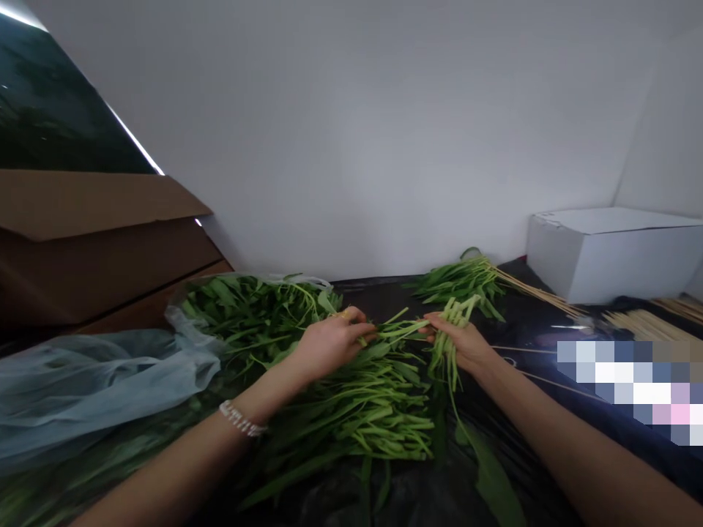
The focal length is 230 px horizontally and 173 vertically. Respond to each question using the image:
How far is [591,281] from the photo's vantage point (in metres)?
0.376

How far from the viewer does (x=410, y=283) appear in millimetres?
698

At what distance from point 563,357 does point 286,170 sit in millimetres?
1540

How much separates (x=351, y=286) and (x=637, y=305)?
0.697m

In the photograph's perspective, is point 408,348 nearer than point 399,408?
No

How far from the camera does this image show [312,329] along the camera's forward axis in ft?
1.041

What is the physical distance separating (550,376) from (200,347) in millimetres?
576

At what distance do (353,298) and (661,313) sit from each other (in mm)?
668

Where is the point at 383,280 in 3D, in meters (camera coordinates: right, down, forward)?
(0.114, 0.078, 0.766)

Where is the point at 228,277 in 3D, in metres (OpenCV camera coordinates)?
(-0.272, 0.045, 0.577)

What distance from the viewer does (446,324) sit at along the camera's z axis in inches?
13.05

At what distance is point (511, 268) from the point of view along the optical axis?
62.6cm

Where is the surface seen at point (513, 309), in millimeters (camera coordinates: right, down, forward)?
(359, 137, 450)

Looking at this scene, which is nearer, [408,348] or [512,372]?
[512,372]

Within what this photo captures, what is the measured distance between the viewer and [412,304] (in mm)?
581

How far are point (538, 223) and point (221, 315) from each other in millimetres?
766

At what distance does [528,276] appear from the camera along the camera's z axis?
580 millimetres

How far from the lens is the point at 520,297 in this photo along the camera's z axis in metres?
0.482

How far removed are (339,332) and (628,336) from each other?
0.479 metres

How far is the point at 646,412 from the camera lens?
0.225 metres
